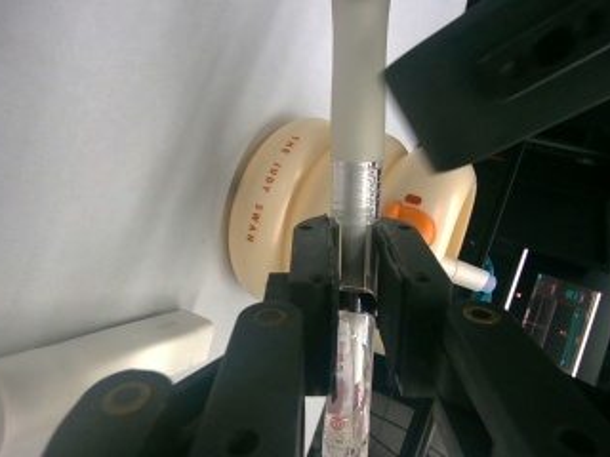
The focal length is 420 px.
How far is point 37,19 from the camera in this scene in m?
0.103

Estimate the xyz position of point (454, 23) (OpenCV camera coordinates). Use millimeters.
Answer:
(24, -33, 66)

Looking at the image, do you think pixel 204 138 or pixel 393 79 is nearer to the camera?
pixel 393 79

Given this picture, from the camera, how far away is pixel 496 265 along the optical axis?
1560 millimetres

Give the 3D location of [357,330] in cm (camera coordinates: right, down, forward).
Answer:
(1.1, 2.2, 8.9)

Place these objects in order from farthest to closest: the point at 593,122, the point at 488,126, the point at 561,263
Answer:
the point at 561,263, the point at 593,122, the point at 488,126

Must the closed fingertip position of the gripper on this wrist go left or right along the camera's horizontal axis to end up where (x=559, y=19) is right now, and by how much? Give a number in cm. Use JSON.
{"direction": "right", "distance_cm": 2.5}

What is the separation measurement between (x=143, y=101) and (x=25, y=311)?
74 millimetres

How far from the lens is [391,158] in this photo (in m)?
0.176

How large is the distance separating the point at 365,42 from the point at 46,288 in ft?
0.383

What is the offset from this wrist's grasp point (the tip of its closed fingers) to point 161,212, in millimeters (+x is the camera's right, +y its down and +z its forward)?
(-67, -13, 47)

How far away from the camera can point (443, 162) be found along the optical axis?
74 mm

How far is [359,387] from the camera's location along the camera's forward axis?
3.63 inches

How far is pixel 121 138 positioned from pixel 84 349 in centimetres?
6.8

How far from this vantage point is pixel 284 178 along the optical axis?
17.9 cm

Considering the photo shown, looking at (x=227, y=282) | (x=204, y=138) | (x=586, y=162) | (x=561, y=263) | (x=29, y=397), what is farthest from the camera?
(x=586, y=162)

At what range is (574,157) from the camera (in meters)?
1.757

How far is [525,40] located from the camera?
0.061 m

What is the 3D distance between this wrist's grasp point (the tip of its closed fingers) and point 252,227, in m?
0.077

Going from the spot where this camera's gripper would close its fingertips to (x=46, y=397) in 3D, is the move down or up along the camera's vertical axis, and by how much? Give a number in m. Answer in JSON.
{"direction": "down", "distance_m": 0.039}

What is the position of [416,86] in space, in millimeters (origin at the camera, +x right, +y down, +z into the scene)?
(19, -24, 71)

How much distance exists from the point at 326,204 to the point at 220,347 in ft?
0.364

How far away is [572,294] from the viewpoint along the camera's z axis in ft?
4.828

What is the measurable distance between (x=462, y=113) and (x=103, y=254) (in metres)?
0.123

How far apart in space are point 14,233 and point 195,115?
0.244ft

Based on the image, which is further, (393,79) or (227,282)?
(227,282)
